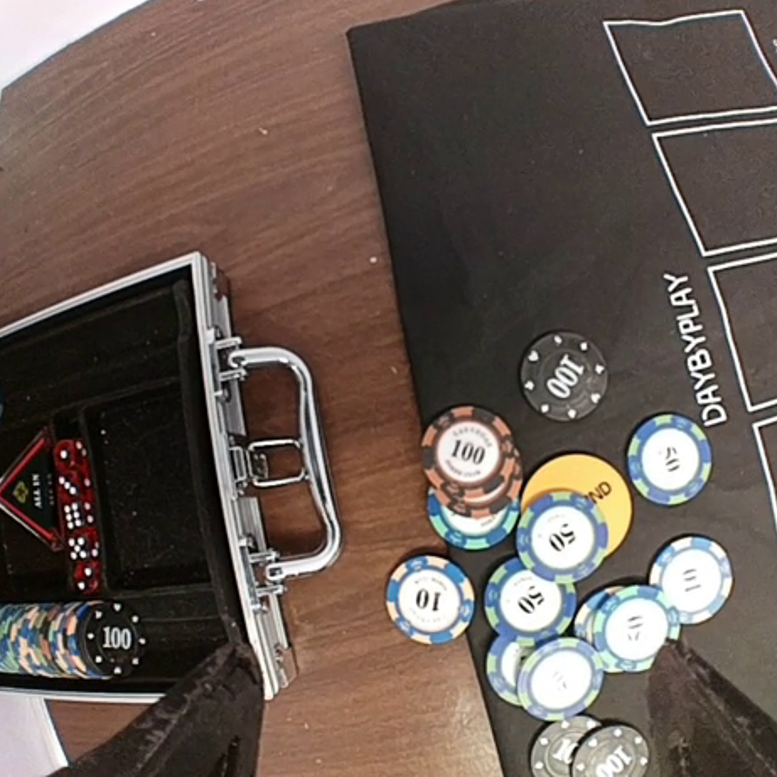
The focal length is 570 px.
What distance lies between the chrome handle and the tips of the gripper?
Answer:
The chrome handle sits 0.187 m from the gripper's fingertips.
What distance lies between the blue chip @ [562, 536] and the tips of the gripper?
Answer:
The blue chip @ [562, 536] sits 0.147 m from the gripper's fingertips.
What distance lies between the blue-white chip @ [671, 460] and the tips of the gripper?
Answer:
The blue-white chip @ [671, 460] sits 0.175 m from the gripper's fingertips.
